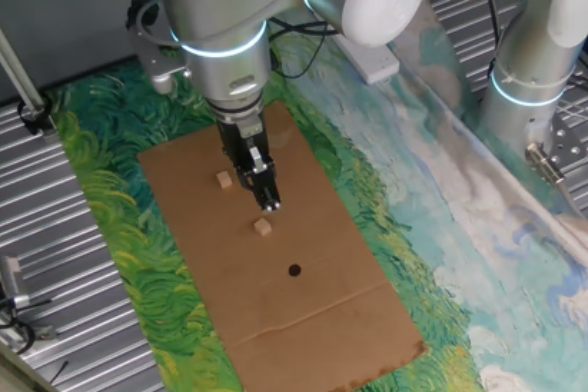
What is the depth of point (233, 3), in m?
0.63
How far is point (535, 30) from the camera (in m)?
0.96
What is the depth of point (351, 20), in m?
0.62
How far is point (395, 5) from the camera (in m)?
0.63
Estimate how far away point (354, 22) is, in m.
0.62
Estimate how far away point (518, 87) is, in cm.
106.1
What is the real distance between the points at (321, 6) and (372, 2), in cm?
6.1
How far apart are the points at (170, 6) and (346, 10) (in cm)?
17.2
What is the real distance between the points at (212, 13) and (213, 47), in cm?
4.5
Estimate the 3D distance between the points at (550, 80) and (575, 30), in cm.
10.2
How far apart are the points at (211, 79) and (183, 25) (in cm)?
7.5
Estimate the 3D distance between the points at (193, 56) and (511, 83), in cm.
56.2
